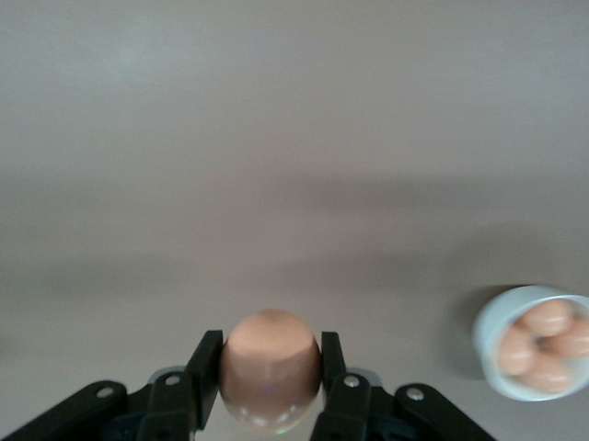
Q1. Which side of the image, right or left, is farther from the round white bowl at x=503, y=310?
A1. left

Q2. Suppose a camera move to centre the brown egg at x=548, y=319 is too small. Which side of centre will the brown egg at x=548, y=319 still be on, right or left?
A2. right

